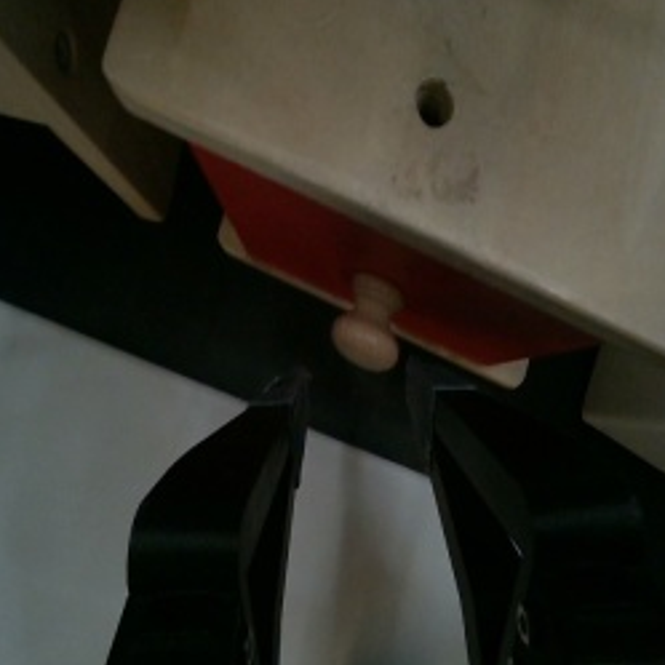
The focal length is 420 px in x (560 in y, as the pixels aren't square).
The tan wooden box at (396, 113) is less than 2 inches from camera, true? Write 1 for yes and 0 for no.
0
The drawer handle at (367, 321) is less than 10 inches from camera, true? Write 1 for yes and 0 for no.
1
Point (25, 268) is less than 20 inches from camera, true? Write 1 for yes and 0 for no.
1
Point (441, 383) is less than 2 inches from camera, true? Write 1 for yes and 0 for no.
0
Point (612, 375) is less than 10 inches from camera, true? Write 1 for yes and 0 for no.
1
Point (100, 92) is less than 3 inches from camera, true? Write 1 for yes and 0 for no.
0
